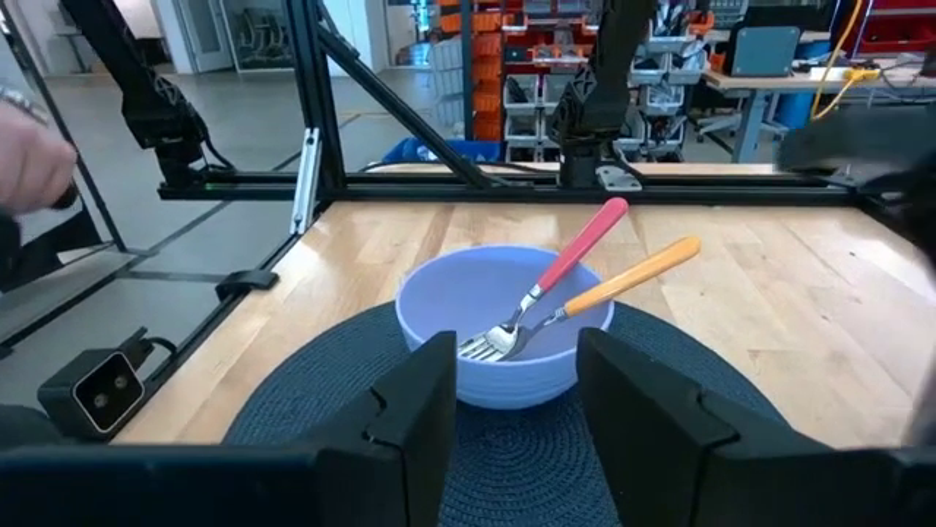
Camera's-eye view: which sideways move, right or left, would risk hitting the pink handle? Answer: right
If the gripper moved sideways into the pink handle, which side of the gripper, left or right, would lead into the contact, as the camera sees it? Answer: right
